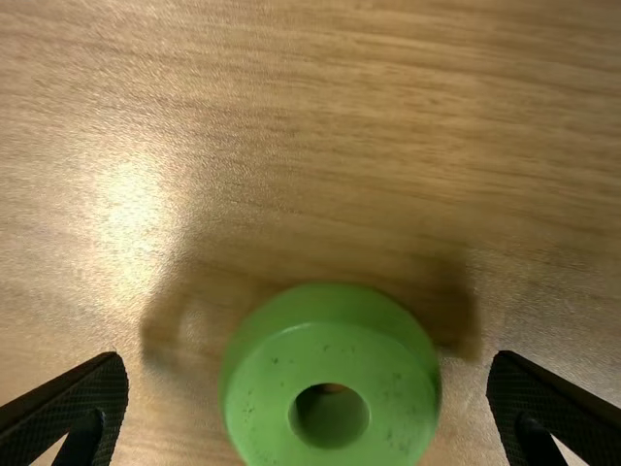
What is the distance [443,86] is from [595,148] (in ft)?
0.123

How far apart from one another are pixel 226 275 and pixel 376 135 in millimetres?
50

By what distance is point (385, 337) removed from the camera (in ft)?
0.254

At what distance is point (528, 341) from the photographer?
98 millimetres

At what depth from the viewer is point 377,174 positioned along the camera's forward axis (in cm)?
8.7

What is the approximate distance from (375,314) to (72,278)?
7.7cm

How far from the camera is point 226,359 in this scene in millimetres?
88

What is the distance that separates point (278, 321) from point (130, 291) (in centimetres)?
4.3

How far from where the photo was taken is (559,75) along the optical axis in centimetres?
8.0

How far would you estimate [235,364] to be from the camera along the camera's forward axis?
0.082 metres

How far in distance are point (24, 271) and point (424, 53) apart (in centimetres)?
11.1

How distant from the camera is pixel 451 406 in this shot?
0.341 feet

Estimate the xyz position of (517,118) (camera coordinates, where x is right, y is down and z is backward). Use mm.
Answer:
(47, -26, -82)

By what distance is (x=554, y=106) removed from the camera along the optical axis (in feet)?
0.267

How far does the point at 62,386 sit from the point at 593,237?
0.121m

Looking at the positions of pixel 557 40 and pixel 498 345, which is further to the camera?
pixel 498 345

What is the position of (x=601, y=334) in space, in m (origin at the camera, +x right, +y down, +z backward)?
(0.077, 0.026, -0.096)

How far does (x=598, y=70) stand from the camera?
0.260 feet

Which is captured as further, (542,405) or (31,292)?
(31,292)

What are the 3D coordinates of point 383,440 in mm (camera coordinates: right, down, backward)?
(18, 46, -83)
